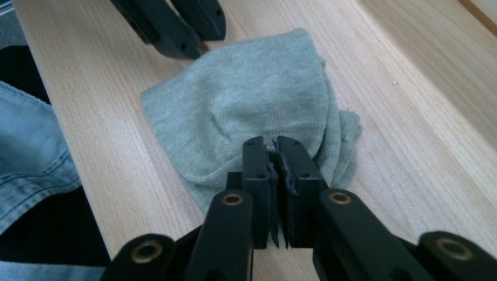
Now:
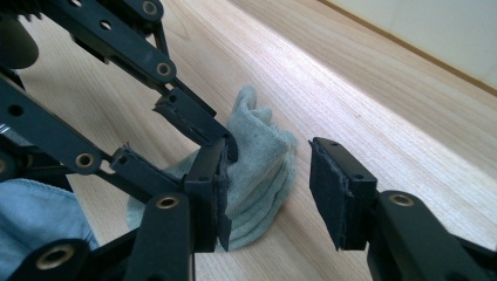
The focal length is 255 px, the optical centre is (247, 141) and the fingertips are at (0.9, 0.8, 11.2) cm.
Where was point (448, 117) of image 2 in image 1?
[495, 105]
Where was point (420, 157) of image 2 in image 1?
[451, 143]
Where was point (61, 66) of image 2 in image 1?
out of view
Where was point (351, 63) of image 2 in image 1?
[402, 19]
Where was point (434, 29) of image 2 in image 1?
out of view
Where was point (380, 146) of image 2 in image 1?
[411, 123]
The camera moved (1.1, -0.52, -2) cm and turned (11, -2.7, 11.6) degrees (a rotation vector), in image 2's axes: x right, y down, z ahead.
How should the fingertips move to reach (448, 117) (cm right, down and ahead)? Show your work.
Same point in image 1: (495, 105)
Lens distortion: small
Without the rotation = (495, 105) rotated by (-11, 2.7, -11.6) degrees = (504, 102)
Shift in x = 504 - 448 = 56 px
Pixels from centre = 504 - 247 = 257 px
Depth = (focal length * move right - pixels from centre * move ahead) / shift = (255 * 1.1 - 257 * (-2)) / 56 = (280.5 - (-514)) / 56 = 794.5 / 56 = 14.2 cm
Right of the camera = (x - centre x) * depth / focal length = (448 - 247) * 14.2 / 255 = 11.2 cm
Down from the camera = (y - centre y) * depth / focal length = (117 - 141) * 14.2 / 255 = -1.3 cm
From the fingertips = (right, down, depth) - fingertips = (11.2, -1.3, 14.2) - (0.9, 0.8, 11.2) = (10.3, -2.1, 3.0) cm
Between the fingers? no
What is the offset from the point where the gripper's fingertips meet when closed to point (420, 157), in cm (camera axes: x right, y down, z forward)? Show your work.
Same point in image 1: (451, 143)
Lens distortion: small
Without the rotation = (451, 143) rotated by (-11, 2.7, -11.6) degrees = (473, 149)
Shift in x = 473 - 420 = 53 px
Pixels from centre = 473 - 247 = 226 px
Depth = (focal length * move right - pixels from centre * move ahead) / shift = (255 * 1.1 - 226 * (-2)) / 53 = (280.5 - (-452)) / 53 = 732.5 / 53 = 13.8 cm
Right of the camera = (x - centre x) * depth / focal length = (420 - 247) * 13.8 / 255 = 9.4 cm
Down from the camera = (y - centre y) * depth / focal length = (157 - 141) * 13.8 / 255 = 0.9 cm
From the fingertips = (right, down, depth) - fingertips = (9.4, 0.9, 13.8) - (0.9, 0.8, 11.2) = (8.5, 0.1, 2.6) cm
Between the fingers? no
